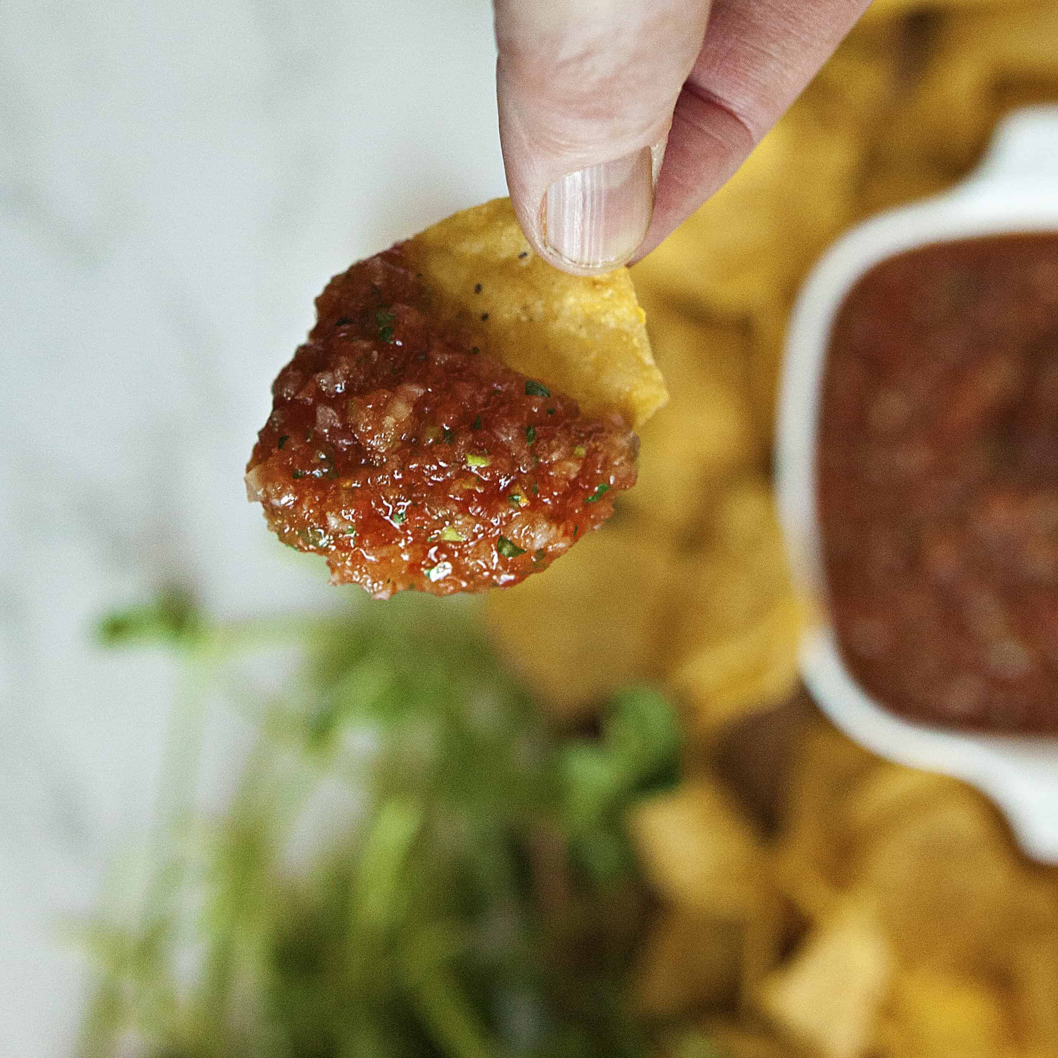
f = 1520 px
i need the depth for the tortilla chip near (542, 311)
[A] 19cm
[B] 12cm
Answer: [A] 19cm
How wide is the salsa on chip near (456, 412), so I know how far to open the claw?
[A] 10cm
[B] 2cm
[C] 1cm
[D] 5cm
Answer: [D] 5cm
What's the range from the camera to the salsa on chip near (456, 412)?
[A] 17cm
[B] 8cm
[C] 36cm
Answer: [A] 17cm
